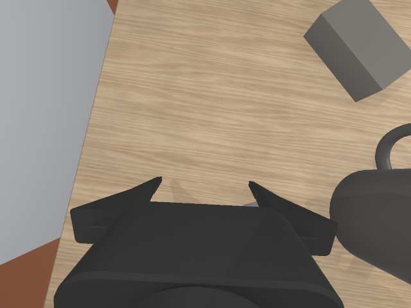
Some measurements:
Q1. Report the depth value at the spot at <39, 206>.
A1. 537 millimeters

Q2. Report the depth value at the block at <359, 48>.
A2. 170 millimeters

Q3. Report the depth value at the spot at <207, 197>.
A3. 174 millimeters

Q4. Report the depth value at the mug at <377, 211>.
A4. 134 millimeters

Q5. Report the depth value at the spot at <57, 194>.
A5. 601 millimeters

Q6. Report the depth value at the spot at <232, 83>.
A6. 189 millimeters

